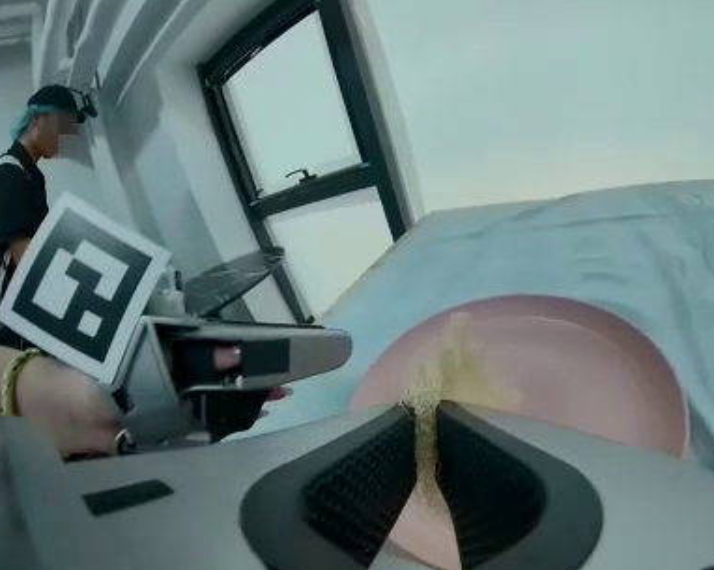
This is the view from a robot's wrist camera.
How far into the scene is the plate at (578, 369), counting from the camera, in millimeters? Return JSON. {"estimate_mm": 189}
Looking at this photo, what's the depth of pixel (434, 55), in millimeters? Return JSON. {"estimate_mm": 818}
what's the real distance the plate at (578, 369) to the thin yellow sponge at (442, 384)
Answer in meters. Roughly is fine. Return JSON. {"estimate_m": 0.17}
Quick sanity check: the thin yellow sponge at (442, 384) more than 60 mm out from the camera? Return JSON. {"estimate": true}
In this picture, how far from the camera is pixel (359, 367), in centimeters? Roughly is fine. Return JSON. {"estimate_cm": 32}
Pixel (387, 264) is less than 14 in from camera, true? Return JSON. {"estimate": false}
